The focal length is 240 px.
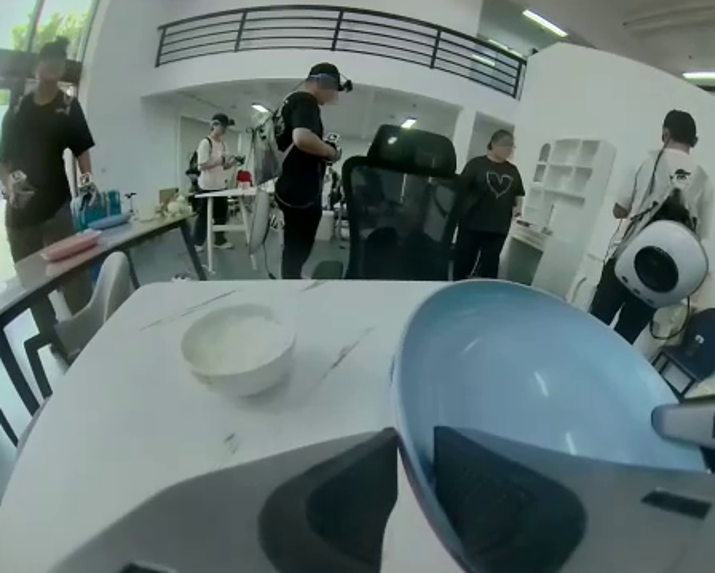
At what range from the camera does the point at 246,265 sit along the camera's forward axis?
2.563 meters

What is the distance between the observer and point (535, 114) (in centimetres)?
249.1

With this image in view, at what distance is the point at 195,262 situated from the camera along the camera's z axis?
1312mm

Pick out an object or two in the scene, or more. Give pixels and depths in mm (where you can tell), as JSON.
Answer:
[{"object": "small white round bowl", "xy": [238, 347], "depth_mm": 219}, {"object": "white marble-patterned tabletop", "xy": [139, 412]}, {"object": "pale blue round plate", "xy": [554, 377], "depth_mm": 121}]

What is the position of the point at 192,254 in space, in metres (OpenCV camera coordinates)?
(-0.936, -0.191, 1.289)

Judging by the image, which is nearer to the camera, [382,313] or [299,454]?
[299,454]

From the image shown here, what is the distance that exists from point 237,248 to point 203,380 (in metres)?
3.278

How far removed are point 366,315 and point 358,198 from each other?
2.251 ft

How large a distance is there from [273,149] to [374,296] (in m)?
1.316

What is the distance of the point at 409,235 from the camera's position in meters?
0.969

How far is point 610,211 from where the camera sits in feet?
4.947

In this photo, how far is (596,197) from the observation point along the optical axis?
1608mm

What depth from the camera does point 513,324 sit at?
0.140 meters

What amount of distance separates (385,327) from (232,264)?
2676mm

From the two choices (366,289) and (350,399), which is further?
(366,289)

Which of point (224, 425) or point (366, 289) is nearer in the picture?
point (224, 425)

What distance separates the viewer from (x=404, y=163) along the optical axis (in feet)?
2.905

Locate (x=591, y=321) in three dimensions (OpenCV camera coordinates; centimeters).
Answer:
(17.0, 2.3, 12.4)
